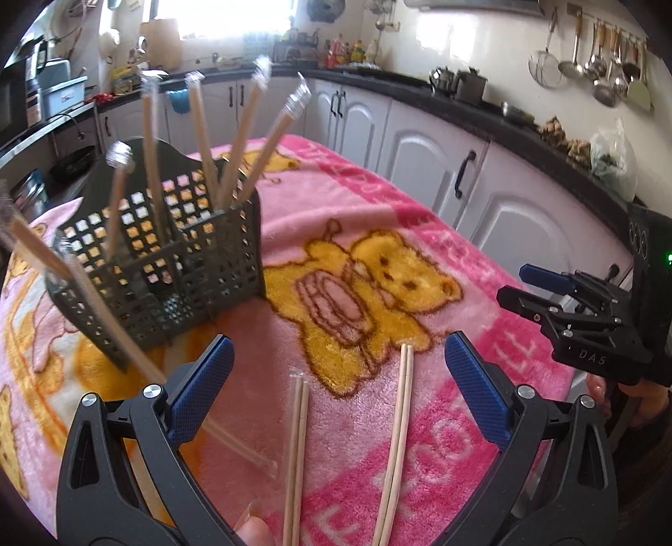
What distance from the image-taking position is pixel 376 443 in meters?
0.16

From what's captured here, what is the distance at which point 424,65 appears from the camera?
1066 millimetres

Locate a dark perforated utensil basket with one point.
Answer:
(168, 269)

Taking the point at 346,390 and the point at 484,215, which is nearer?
the point at 346,390

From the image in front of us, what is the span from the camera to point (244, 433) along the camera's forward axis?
155 millimetres

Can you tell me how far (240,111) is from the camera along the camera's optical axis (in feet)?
3.87

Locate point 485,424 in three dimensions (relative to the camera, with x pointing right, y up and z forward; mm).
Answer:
(52, -55, 67)

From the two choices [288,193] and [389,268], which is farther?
[288,193]

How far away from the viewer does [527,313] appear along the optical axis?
14.0 centimetres

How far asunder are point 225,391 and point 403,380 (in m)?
0.15

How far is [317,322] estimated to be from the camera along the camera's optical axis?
9.29 inches

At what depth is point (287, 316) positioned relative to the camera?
0.24 meters

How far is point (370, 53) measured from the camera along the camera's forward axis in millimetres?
1275

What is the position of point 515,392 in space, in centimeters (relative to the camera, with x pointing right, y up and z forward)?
(6.0, -4.1, 6.3)

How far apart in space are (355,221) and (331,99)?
1.01m

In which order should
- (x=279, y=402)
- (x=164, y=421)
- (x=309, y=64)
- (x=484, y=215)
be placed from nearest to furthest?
(x=164, y=421), (x=279, y=402), (x=484, y=215), (x=309, y=64)

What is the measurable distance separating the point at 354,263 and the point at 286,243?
0.275 ft

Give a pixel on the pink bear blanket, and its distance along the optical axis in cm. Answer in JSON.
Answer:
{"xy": [441, 261], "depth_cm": 32.2}

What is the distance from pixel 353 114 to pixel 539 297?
39.61 inches
